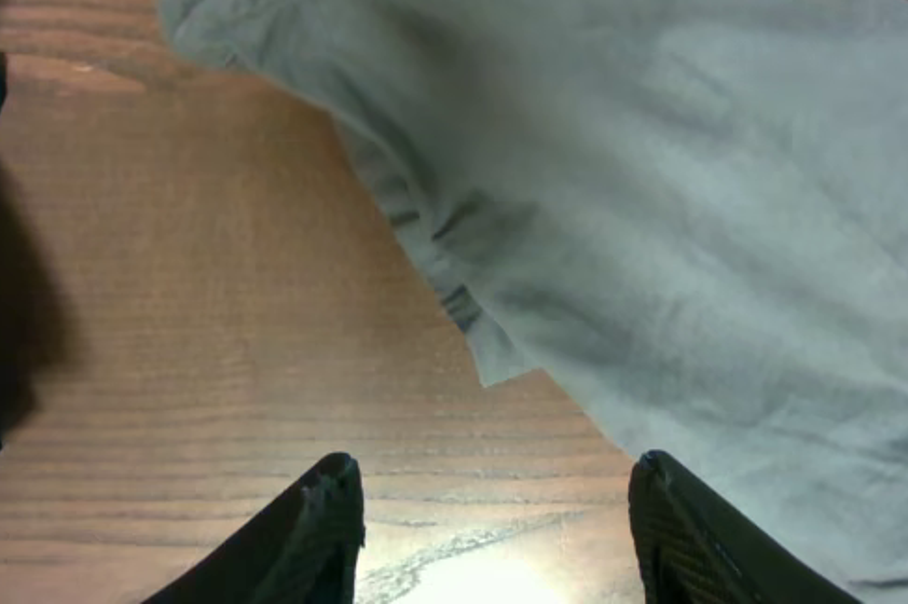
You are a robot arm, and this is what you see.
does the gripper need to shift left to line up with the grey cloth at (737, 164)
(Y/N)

N

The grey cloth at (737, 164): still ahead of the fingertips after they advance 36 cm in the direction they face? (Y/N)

N

